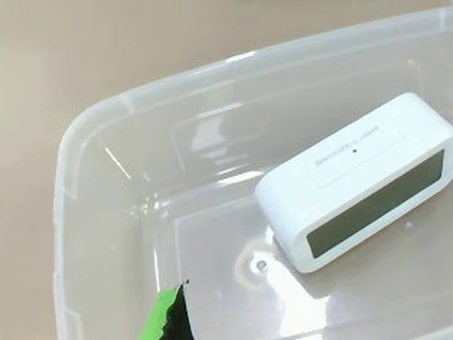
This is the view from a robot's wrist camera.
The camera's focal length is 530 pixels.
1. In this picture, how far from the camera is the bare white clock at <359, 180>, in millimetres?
~319 millimetres
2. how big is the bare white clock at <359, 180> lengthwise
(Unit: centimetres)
~13.3 centimetres
